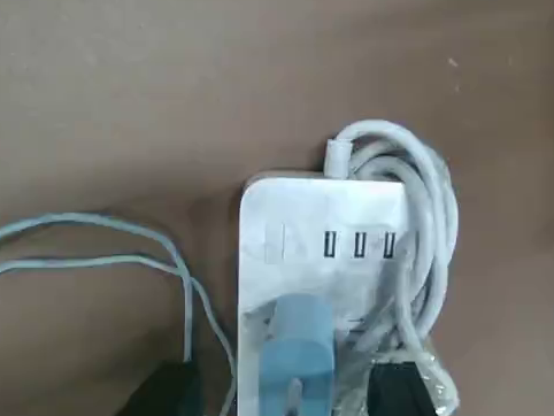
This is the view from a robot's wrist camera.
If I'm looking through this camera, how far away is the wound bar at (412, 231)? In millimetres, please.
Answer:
191 mm
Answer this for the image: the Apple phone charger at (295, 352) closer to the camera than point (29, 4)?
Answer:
Yes
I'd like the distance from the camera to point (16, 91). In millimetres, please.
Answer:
187 mm
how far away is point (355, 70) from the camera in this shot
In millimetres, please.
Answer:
223 mm
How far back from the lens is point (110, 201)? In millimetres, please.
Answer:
203 mm
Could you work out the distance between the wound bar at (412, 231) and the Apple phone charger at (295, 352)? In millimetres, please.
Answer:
76 mm
